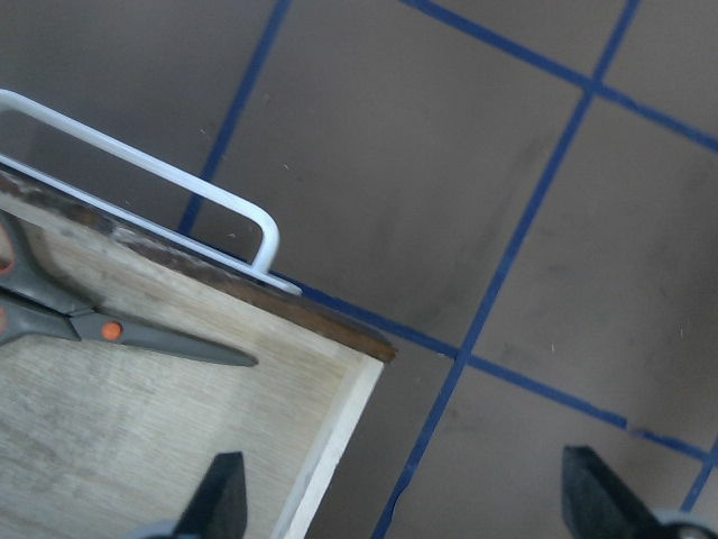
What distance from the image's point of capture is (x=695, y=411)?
0.45m

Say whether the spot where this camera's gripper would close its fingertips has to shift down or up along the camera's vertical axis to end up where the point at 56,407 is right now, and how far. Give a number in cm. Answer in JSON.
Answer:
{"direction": "down", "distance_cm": 2.2}

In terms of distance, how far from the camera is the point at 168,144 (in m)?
0.40

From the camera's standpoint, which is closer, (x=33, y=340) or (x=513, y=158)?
(x=33, y=340)

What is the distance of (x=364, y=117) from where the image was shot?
0.40m

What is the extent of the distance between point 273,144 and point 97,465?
25.0cm

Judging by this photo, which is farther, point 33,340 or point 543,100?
point 543,100

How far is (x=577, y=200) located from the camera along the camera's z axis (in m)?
0.41

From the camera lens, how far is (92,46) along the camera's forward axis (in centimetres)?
38.5

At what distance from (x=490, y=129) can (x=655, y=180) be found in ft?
0.46

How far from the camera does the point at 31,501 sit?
0.31 meters

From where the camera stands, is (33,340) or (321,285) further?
(321,285)

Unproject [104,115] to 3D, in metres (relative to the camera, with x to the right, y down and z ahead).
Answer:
(-0.194, -0.119, 0.394)

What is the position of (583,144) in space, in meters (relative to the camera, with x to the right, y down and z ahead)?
(0.175, -0.100, 0.407)

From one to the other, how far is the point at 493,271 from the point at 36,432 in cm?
33.5

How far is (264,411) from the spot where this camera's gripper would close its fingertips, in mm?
167

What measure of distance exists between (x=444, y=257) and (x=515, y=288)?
0.210 feet

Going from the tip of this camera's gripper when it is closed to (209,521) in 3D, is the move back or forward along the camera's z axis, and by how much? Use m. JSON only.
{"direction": "back", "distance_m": 0.048}

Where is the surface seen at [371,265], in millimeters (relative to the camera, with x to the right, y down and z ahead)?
(9, -5, 421)

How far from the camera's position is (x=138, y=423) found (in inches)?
12.16

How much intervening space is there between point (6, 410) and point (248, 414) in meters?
0.14

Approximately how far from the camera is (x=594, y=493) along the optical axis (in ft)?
0.41

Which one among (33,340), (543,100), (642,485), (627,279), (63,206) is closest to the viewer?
(63,206)

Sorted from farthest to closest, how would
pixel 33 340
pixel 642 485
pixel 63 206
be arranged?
pixel 642 485 > pixel 33 340 > pixel 63 206

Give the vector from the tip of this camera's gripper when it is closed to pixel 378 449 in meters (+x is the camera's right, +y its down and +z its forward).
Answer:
(0.003, 0.096, 0.289)

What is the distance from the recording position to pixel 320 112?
0.40m

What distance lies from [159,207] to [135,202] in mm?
19
